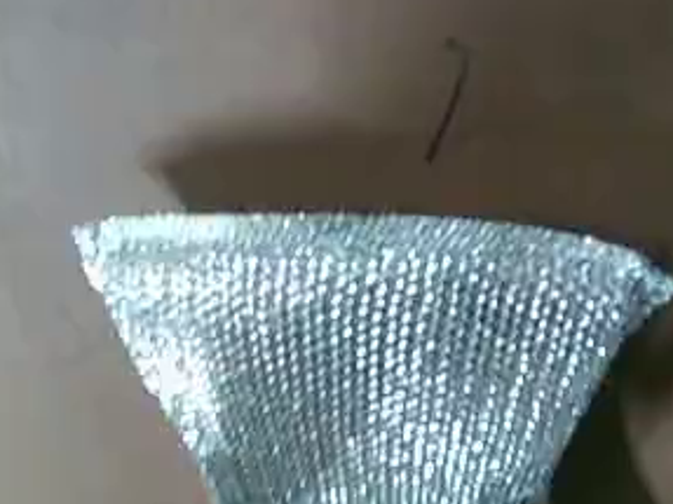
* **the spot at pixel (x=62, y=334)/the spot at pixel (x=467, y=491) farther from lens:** The spot at pixel (x=62, y=334).
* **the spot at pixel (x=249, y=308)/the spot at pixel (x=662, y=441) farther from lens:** The spot at pixel (x=662, y=441).
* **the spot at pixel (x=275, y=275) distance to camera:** 13.6 centimetres.
